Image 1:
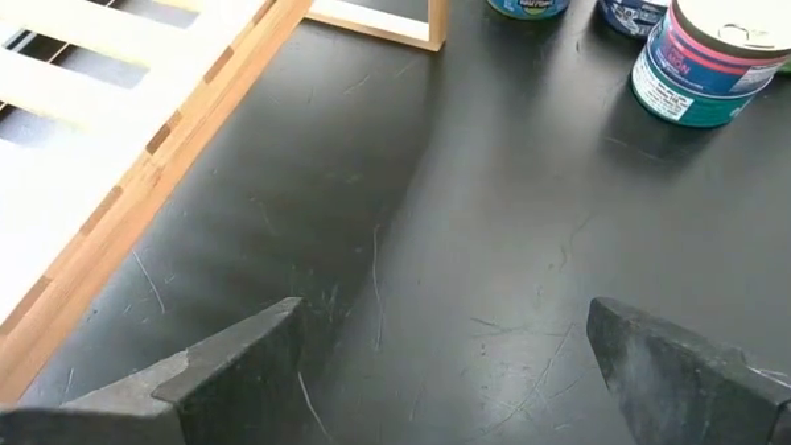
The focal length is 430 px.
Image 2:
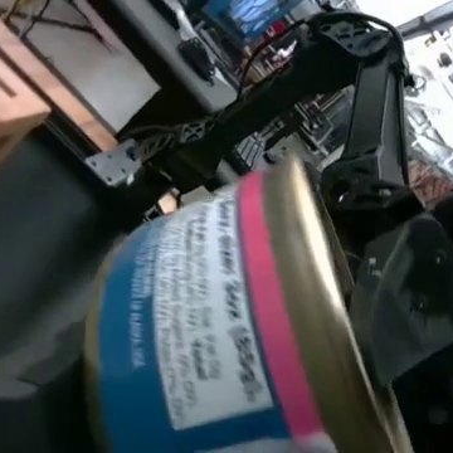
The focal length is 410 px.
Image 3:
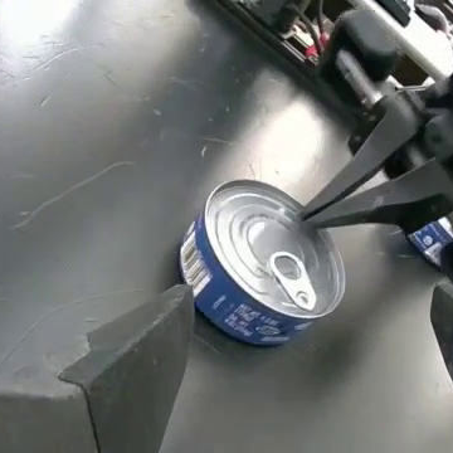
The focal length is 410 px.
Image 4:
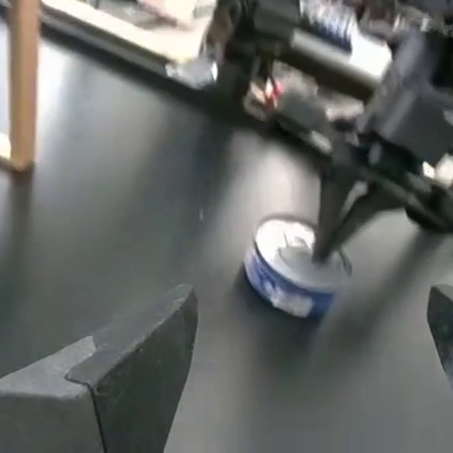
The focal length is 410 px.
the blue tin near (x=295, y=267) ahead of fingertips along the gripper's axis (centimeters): 18.4
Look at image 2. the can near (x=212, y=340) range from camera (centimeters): 6.6
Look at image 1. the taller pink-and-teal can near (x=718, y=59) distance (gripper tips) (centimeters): 27.5
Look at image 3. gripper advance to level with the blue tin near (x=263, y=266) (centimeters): 8.0
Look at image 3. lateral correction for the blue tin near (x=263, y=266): left
